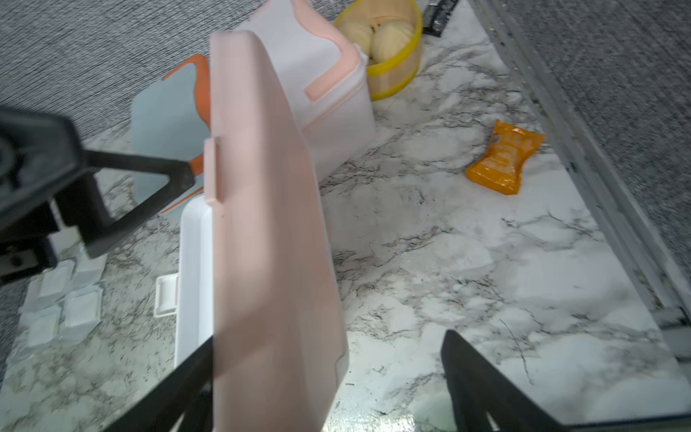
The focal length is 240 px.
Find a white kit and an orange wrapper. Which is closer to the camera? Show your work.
White kit: pixel (329, 93), depth ≈ 28.5 cm
Orange wrapper: pixel (503, 156), depth ≈ 33.4 cm
Depths: 28.5 < 33.4
Answer: white kit
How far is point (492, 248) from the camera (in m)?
0.32
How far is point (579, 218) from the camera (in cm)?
30.3
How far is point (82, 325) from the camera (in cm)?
48.8
